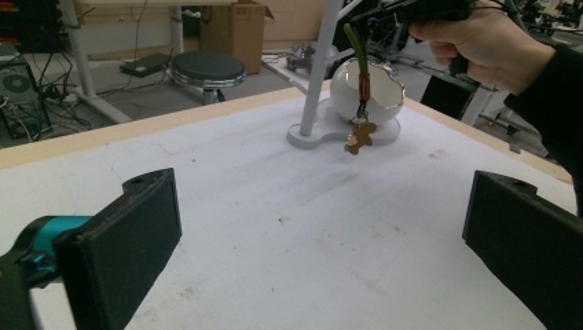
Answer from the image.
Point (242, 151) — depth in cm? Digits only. 45.0
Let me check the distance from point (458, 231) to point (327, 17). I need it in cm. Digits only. 32.7
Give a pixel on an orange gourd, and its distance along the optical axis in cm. no orange gourd in view
